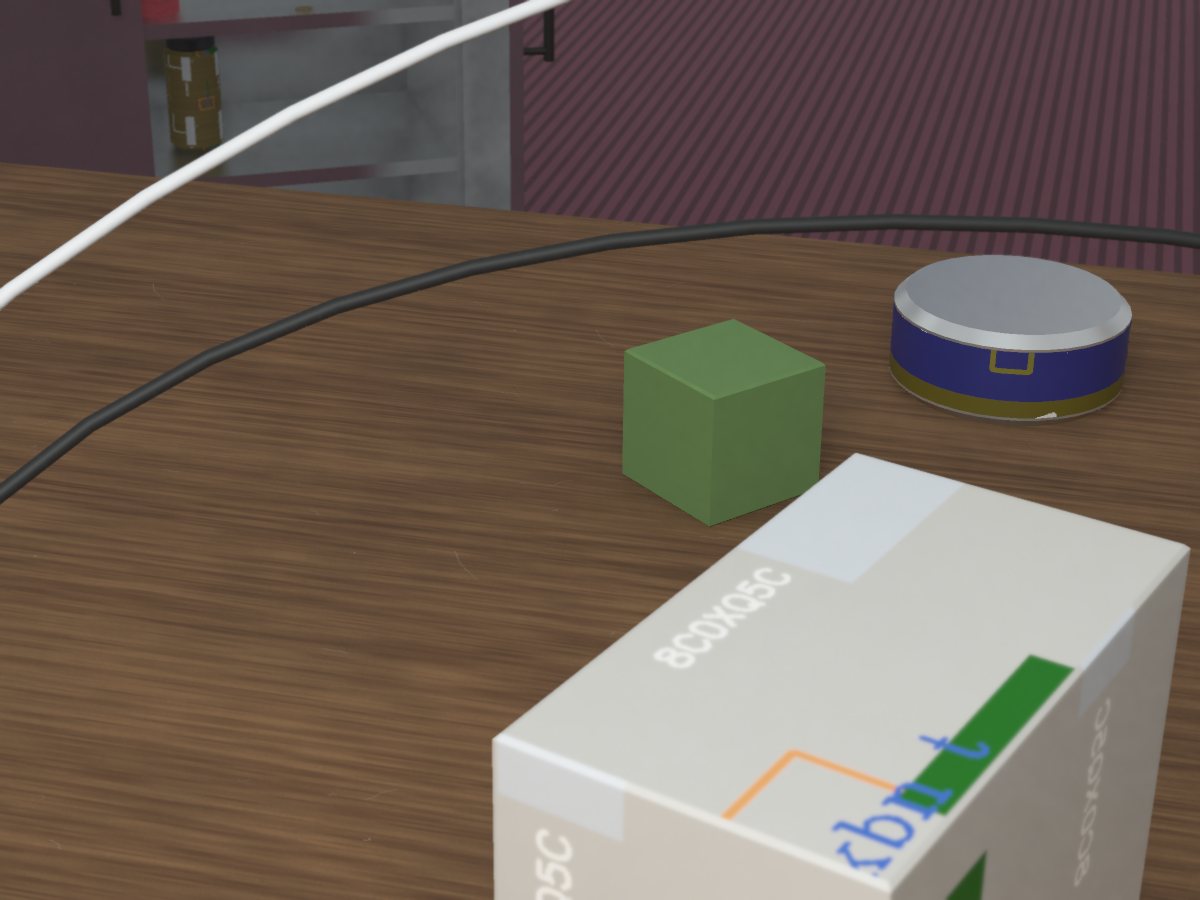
The block at [722, 420] has a depth from the camera of 69 cm.
The can at [1009, 340] has a depth from the camera of 76 cm.
Pixel [1146, 736] has a depth from the camera of 34 cm.
Pixel [1041, 819] has a depth from the camera of 30 cm.
Pixel [1033, 255] has a depth from the camera of 281 cm.
Pixel [928, 567] has a depth from the camera of 33 cm.
The depth at pixel [821, 685] is 30 cm.
